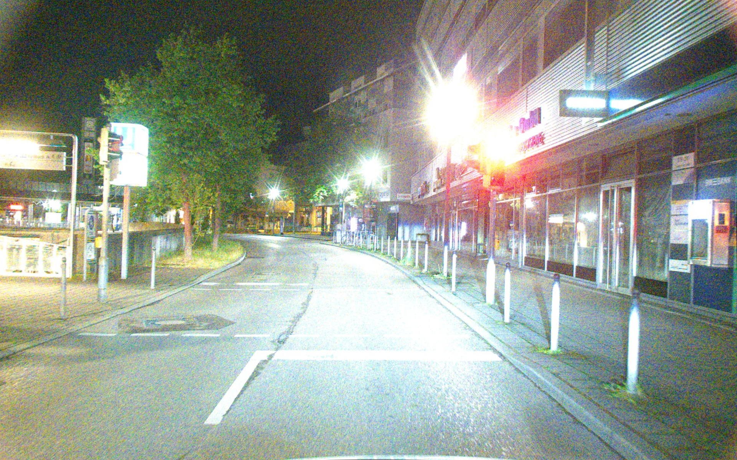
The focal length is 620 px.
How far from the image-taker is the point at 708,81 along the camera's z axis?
8221 mm

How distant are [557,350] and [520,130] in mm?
10665

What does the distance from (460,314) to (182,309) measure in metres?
5.00

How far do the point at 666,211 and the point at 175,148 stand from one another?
14.6 metres

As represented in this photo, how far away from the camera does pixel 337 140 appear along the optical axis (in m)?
52.0

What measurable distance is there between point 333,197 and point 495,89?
34393 millimetres

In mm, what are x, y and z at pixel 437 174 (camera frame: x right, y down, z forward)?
(3254, -2517, 31868)

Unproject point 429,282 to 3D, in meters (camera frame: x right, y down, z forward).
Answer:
(1.45, 1.41, 16.37)

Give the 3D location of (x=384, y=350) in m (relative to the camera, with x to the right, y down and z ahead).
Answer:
(0.13, 1.46, 7.62)

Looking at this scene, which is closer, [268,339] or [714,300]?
[268,339]

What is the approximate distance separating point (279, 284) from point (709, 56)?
11.0 metres

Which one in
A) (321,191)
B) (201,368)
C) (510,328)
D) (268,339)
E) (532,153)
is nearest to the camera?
(201,368)

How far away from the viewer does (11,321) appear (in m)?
9.16

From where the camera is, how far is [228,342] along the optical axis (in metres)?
8.17

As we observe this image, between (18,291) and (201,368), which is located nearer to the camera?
(201,368)

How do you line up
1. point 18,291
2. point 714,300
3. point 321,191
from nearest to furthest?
point 714,300, point 18,291, point 321,191

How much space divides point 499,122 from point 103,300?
1317 cm

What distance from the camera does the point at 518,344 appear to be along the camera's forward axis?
312 inches

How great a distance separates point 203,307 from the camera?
1150 centimetres

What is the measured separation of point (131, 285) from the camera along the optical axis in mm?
14582

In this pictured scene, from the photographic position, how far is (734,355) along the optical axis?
23.8 ft

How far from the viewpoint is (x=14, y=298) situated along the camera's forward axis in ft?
38.9

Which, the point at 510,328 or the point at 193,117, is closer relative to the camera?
the point at 510,328
